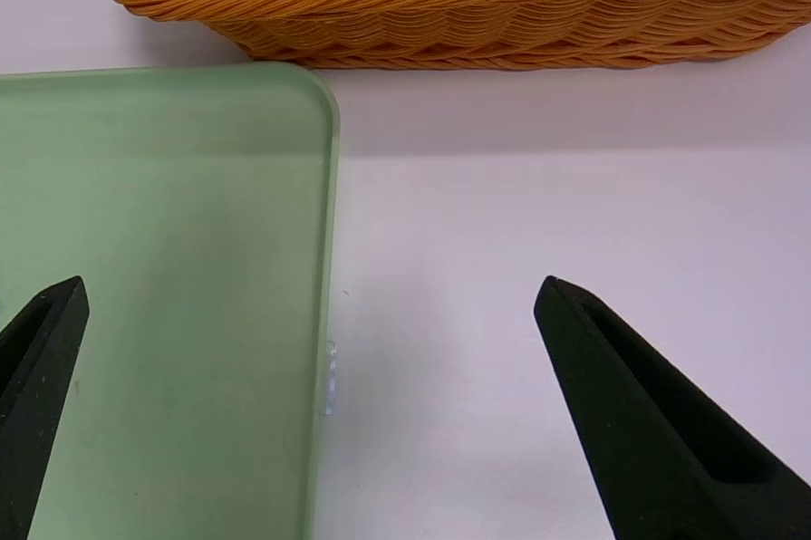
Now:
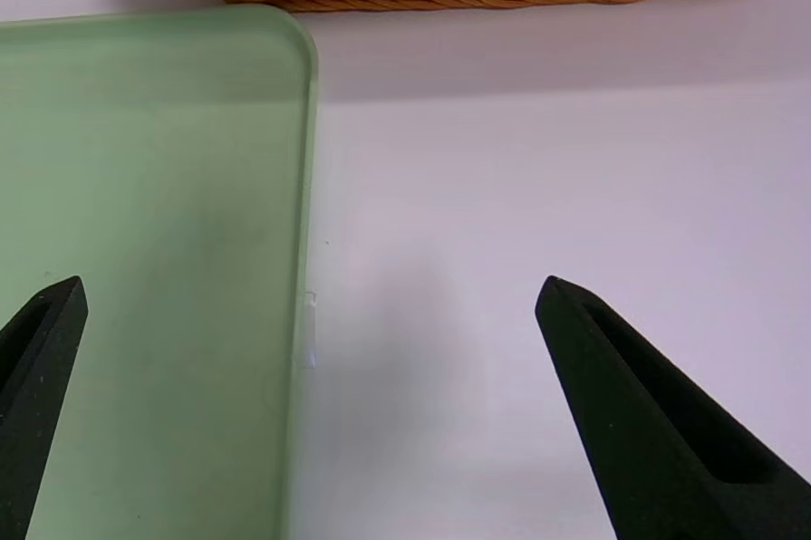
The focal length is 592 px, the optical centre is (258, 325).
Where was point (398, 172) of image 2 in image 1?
[415, 226]
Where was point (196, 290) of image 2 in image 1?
[221, 337]
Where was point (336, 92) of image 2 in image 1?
[356, 147]
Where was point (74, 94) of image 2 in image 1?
[102, 143]
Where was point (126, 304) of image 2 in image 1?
[153, 350]
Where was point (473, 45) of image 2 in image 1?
[486, 105]
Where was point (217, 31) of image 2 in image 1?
[242, 86]
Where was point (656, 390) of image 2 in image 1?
on the gripper
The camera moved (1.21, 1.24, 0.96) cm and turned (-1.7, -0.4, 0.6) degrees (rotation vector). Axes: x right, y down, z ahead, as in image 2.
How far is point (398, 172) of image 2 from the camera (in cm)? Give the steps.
Match in image 1: (415, 226)
Lens distortion: small
Without the rotation = (415, 226) rotated by (1.7, 0.4, -0.6) degrees = (419, 206)
Shift in y = 206 - 172 = 34 px
Pixels from centre = 206 - 325 = -119 px
Depth = (focal length * move down - pixels from centre * move ahead) / shift = (592 * 1.24 - (-119) * 0.96) / 34 = (734.08 - (-114.24)) / 34 = 848.32 / 34 = 25.0 cm
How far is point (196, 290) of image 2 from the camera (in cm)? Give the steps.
Match in image 1: (221, 337)
Lens distortion: small
Without the rotation = (221, 337) rotated by (1.7, 0.4, -0.6) degrees = (225, 320)
Shift in y = 320 - 290 = 30 px
Pixels from centre = 320 - 325 = -5 px
Depth = (focal length * move down - pixels from centre * move ahead) / shift = (592 * 1.24 - (-5) * 0.96) / 30 = (734.08 - (-4.8)) / 30 = 738.88 / 30 = 24.6 cm
